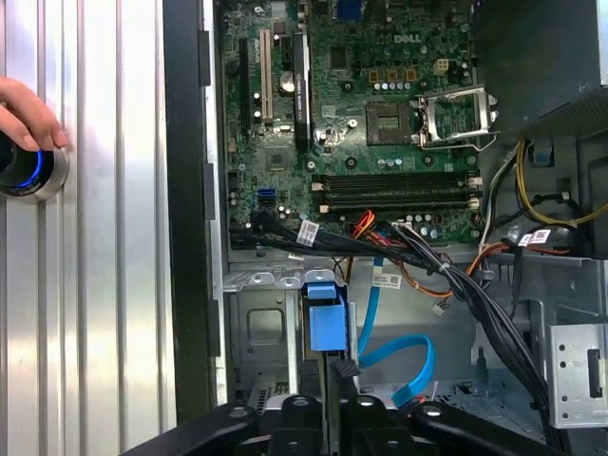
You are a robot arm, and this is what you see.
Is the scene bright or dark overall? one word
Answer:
Bright
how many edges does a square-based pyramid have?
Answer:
A square-based pyramid has eight edges.
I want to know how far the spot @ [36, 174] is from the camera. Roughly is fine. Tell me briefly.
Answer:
About 14 inches from the camera.
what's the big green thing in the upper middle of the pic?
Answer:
It's a computer motherboard.
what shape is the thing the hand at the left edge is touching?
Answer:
It's round, like a knob or puck.
